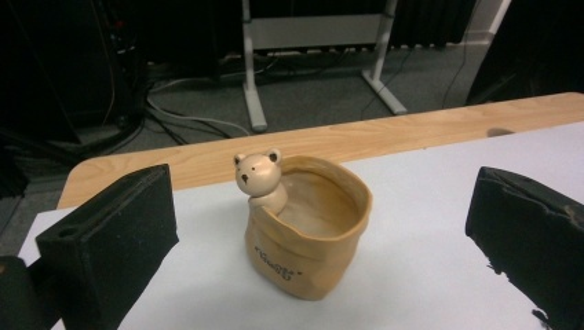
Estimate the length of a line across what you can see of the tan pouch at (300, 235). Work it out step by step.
Physical size ≈ 9.3 cm
Endpoints: (271, 280), (344, 170)
Apparent size = √((344 − 271)² + (280 − 170)²) = 132 px
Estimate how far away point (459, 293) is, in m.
0.225
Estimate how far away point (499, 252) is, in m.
0.079
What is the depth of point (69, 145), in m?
1.163
